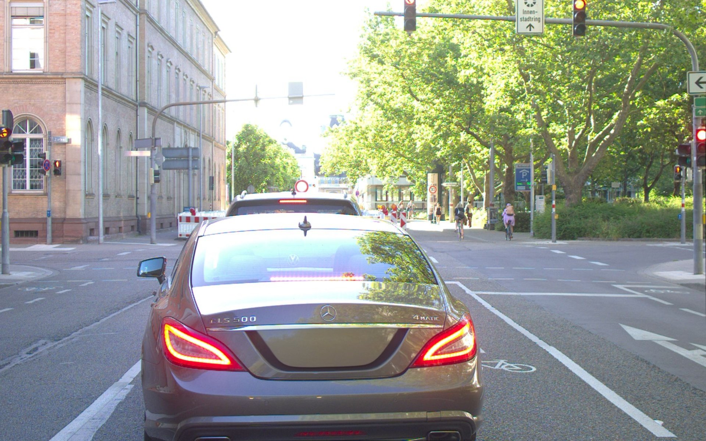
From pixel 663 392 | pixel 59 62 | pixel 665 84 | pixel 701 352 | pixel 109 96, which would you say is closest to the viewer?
pixel 663 392

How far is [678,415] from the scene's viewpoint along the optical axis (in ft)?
30.0

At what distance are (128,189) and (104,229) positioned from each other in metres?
5.82

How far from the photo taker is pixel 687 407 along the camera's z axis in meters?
9.58

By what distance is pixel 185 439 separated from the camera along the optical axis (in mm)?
6081

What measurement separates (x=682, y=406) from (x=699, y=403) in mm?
308

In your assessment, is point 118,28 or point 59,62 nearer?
point 59,62

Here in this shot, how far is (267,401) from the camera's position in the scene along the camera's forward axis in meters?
6.08

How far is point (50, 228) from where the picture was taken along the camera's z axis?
44.8 meters

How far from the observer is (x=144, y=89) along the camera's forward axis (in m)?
56.3

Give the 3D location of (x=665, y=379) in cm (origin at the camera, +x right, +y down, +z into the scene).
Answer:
(277, 143, 1108)

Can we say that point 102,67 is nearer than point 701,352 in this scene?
No

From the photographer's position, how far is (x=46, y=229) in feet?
148

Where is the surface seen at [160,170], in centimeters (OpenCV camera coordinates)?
(-879, -210, 5827)

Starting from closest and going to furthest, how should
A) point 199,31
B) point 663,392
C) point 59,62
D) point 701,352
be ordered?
point 663,392
point 701,352
point 59,62
point 199,31

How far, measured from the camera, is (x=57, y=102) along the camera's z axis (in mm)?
44816

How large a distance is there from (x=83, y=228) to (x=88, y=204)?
0.84 metres

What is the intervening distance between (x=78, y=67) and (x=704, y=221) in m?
24.2

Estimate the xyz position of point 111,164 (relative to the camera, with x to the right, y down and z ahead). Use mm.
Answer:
(-8538, -1838, 45060)

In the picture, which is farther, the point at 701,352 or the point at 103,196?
the point at 103,196

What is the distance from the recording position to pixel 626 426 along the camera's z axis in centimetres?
867

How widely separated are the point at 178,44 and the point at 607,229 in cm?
2579

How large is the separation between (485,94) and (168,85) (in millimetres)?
16865
